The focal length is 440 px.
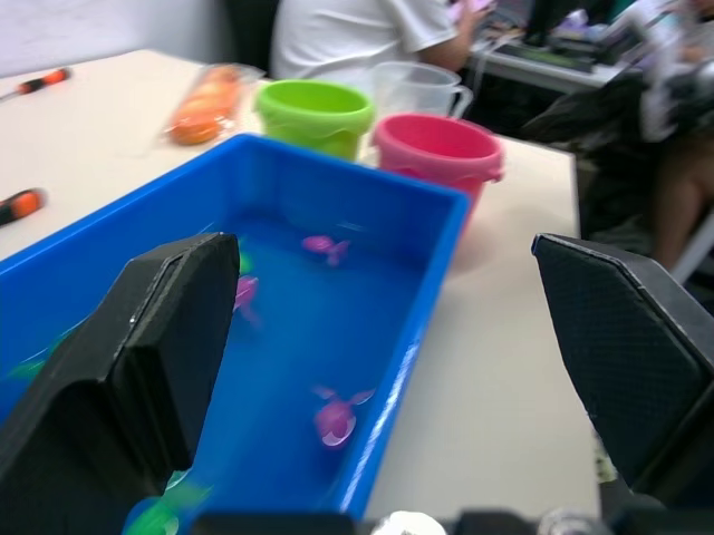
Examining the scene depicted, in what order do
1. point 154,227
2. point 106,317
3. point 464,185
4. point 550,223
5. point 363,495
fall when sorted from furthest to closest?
point 550,223 → point 464,185 → point 154,227 → point 363,495 → point 106,317

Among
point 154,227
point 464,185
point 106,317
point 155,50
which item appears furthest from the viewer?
point 155,50

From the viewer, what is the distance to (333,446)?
220 mm

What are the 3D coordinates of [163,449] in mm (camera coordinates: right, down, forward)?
(-29, 28, 66)

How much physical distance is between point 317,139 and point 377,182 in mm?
84

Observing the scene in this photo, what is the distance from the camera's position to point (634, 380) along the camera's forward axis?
6.6 centimetres

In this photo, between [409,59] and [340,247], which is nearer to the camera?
[340,247]

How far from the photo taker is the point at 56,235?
22.8cm

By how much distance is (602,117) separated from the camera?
0.393 meters

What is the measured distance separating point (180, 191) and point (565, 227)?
0.374 metres

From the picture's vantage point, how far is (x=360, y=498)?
155mm

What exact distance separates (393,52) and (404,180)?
0.732 meters

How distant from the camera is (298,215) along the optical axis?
1.211 ft

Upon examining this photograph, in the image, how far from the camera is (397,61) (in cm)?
95.8

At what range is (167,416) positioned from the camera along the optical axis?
6.4 cm

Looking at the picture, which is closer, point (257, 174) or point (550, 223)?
point (257, 174)

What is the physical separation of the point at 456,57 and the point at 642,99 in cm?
69.7

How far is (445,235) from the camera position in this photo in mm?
275

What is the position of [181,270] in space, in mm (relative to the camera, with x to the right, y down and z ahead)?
(-27, 1, 70)

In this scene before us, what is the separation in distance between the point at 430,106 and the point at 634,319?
0.473 metres

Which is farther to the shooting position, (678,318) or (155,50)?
(155,50)

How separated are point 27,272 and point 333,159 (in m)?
0.211

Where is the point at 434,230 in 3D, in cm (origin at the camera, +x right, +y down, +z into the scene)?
(6.1, -2.7, 33.4)
